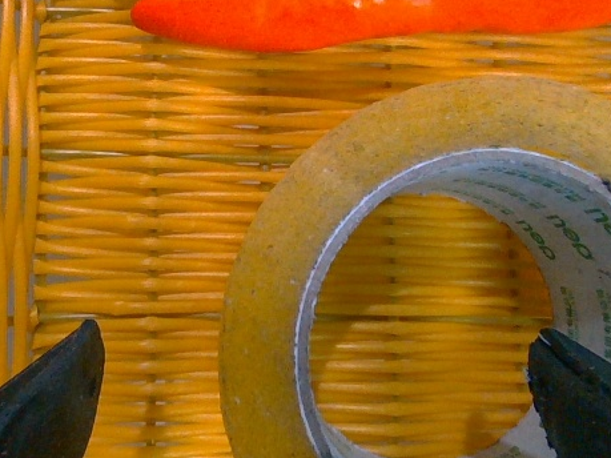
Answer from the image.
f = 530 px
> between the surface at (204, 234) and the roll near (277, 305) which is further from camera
The surface at (204, 234).
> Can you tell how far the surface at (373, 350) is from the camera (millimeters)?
Roughly 147 millimeters.
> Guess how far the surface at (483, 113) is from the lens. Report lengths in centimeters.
Roughly 10.6 centimeters.
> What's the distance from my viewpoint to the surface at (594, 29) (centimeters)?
Roughly 16.3 centimeters.
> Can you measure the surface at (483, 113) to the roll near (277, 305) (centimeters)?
Roughly 5.5 centimeters.
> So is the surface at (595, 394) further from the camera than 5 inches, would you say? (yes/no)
No.
